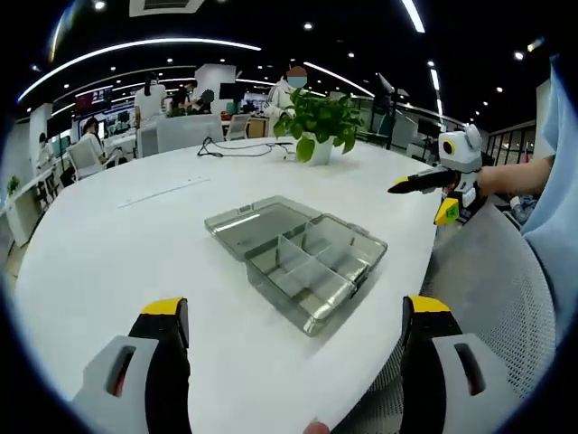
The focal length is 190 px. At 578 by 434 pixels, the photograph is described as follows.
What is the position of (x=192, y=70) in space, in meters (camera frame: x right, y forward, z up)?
(-2.940, 3.745, 4.269)

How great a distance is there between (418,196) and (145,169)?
41.58 inches

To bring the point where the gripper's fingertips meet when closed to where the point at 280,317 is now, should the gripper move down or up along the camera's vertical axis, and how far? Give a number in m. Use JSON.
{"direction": "down", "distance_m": 0.053}

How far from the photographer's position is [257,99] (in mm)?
4890

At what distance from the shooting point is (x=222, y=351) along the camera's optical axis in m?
0.14

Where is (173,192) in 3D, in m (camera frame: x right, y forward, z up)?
(-0.315, 0.429, 0.064)

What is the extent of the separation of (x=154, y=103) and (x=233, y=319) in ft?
7.80

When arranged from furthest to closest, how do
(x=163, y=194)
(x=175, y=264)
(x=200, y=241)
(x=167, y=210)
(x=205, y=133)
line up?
1. (x=205, y=133)
2. (x=163, y=194)
3. (x=167, y=210)
4. (x=200, y=241)
5. (x=175, y=264)

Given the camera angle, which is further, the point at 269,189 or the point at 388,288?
the point at 269,189

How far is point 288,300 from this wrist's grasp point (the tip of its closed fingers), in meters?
0.05

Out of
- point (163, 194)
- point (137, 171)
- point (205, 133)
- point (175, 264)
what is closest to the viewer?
point (175, 264)

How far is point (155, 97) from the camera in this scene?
4.577 feet

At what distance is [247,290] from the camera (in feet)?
0.71

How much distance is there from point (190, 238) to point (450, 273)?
44.0cm

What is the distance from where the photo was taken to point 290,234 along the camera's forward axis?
259 millimetres

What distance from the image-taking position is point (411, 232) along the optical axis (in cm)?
36.5

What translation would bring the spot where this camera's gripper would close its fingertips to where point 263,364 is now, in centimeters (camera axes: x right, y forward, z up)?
(-3.2, 2.4, -8.2)

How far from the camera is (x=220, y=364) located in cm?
13.1

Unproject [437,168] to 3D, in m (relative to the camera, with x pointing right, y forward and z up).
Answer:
(0.269, 0.274, 0.090)

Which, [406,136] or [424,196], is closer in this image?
[424,196]

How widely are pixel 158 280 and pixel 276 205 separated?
244 mm

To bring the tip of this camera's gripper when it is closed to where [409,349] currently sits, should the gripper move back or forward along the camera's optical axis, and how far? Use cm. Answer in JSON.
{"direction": "back", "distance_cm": 5.5}

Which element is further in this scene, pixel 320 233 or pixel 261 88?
pixel 261 88

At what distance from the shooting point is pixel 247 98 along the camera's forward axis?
4759 millimetres

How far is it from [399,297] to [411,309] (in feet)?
0.56

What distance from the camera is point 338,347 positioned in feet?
0.52

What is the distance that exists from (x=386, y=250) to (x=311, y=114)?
1.897 ft
